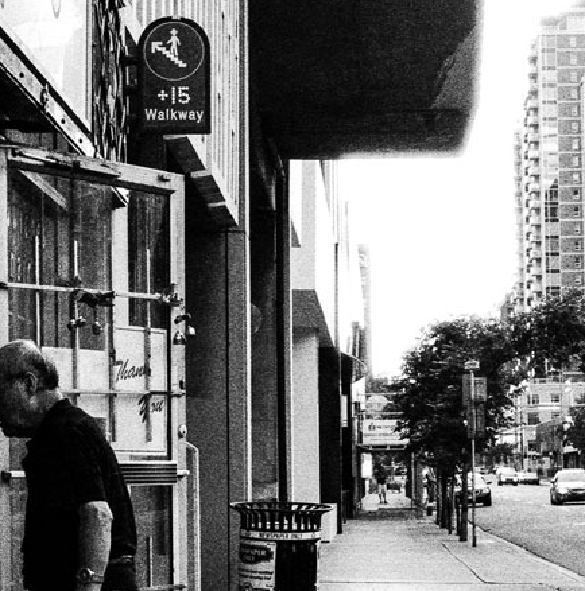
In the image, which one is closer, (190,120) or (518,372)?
(190,120)

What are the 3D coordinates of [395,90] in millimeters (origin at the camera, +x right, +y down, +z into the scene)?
(1346, -2670, 21829)

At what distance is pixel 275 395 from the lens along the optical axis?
20024 millimetres

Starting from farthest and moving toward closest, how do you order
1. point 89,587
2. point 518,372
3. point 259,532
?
point 518,372, point 259,532, point 89,587

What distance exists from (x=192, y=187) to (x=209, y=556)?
333 cm

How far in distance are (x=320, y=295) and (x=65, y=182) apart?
21640mm

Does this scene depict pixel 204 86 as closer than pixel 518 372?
Yes

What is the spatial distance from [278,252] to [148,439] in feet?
41.9

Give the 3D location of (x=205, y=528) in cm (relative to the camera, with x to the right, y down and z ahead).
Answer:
(-73, 197, 1414)

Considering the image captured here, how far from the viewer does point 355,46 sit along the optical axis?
19.9m

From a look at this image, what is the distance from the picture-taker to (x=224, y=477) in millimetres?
14255

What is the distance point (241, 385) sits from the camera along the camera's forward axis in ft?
47.0

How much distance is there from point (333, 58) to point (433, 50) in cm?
121

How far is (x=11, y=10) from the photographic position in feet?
18.9

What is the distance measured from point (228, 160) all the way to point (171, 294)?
5.72 metres

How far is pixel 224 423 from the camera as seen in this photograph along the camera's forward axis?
14310mm

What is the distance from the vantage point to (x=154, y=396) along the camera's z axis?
7.77m

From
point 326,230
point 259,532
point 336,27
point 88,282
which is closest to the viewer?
point 88,282

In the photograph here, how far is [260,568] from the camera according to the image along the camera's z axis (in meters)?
12.6

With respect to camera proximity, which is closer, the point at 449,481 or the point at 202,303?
the point at 202,303

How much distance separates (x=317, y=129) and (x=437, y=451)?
20.1 meters

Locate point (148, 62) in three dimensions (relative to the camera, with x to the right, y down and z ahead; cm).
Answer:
(-80, -131, 954)

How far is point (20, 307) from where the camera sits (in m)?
6.77
